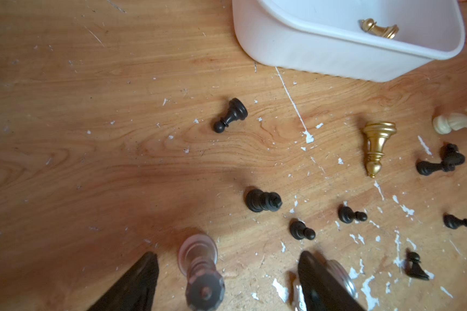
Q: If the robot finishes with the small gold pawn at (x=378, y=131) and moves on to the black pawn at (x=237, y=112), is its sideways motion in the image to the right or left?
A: Left
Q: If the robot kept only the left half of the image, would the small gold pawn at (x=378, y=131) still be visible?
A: No
